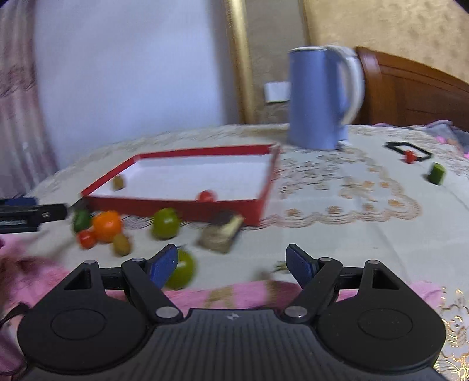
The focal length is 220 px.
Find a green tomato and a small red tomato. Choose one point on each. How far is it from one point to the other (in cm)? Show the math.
Green tomato: at (165, 228), depth ~ 23.1 cm
Small red tomato: at (87, 238), depth ~ 23.1 cm
Gap in the image plane ~ 11.2 cm
Depth gap = 23.1 - 23.1 = 0.0 cm
Total distance = sqrt(gap in the image plane**2 + depth gap**2) = sqrt(11.2**2 + 0.0**2) = 11.2 cm
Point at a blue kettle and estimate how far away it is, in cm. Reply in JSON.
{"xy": [324, 102], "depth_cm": 39.1}
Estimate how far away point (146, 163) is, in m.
0.459
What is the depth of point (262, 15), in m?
0.726
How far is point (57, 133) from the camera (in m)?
1.009
